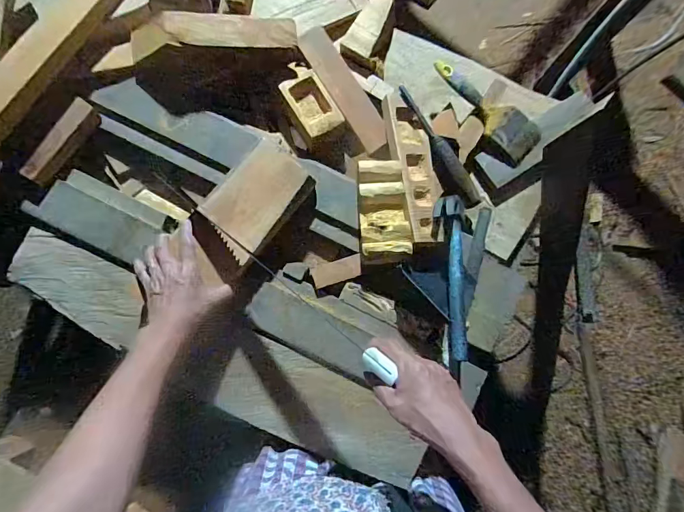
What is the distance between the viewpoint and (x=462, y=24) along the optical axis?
58.75 inches

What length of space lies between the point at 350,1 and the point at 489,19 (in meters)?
1.094

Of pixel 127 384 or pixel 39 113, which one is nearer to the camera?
pixel 127 384

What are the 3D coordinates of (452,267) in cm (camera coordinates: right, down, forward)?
(16.0, 1.6, 55.7)

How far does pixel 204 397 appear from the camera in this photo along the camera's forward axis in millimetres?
538

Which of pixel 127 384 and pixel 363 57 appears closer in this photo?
pixel 127 384

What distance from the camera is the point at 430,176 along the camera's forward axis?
596 mm

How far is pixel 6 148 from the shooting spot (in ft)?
1.747

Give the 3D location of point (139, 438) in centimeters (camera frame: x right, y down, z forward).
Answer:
(-18.0, 16.2, 34.0)

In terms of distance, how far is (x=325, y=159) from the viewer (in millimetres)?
642

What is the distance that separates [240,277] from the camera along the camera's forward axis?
0.560 metres

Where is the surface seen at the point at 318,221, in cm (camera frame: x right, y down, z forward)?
(-3.6, -5.3, 59.4)

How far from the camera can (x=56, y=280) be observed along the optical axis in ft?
1.889

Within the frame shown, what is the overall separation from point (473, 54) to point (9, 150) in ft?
4.928

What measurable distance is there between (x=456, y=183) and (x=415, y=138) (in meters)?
0.099

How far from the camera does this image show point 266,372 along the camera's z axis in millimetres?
566

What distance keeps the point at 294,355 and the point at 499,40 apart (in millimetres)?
1484

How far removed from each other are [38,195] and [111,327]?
225 millimetres

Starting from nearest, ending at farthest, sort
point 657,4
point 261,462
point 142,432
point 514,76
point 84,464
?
point 84,464
point 142,432
point 261,462
point 514,76
point 657,4

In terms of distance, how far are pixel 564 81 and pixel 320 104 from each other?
0.821 meters

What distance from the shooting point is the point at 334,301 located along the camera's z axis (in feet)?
1.899

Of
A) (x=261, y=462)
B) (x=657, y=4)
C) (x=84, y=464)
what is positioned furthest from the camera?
(x=657, y=4)

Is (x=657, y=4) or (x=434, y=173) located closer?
(x=434, y=173)
